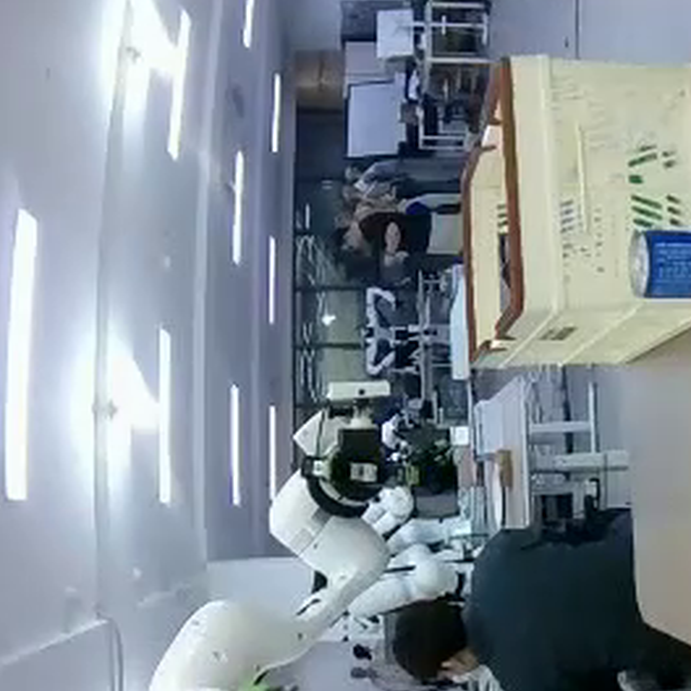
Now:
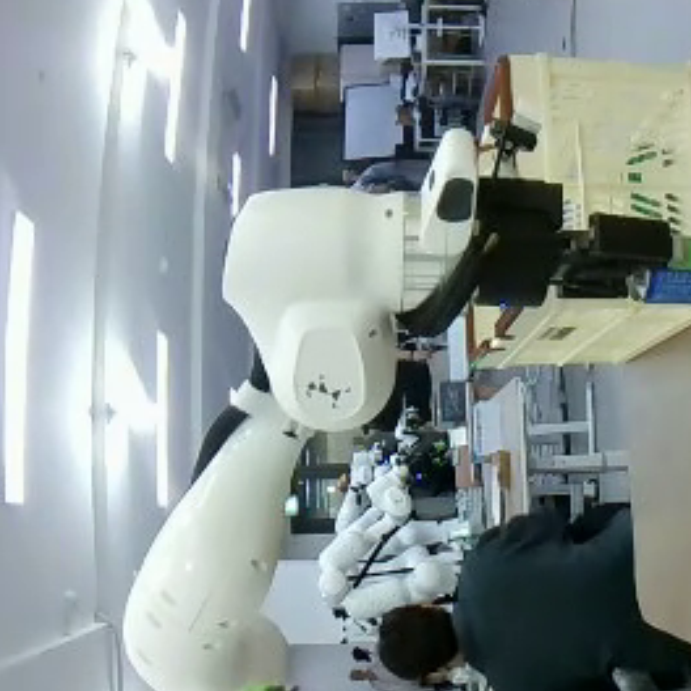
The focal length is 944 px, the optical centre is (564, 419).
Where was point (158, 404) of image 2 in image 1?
[160, 401]
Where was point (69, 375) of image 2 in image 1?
[71, 372]
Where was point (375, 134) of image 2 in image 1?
[378, 132]
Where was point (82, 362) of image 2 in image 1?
[85, 358]
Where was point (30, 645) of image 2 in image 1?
[31, 641]
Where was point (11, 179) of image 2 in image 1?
[16, 178]
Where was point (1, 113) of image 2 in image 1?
[4, 110]
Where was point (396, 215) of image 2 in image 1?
moved
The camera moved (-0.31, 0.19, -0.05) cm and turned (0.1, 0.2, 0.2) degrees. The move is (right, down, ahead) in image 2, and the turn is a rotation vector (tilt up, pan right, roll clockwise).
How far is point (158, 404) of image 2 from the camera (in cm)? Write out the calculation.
Match in image 1: (160, 401)
Lens distortion: too large to triangulate
Estimated depth ≈ 433.7 cm
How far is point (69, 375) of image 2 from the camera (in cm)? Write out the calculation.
Match in image 1: (71, 372)
Lens distortion: too large to triangulate
Estimated depth ≈ 337.5 cm
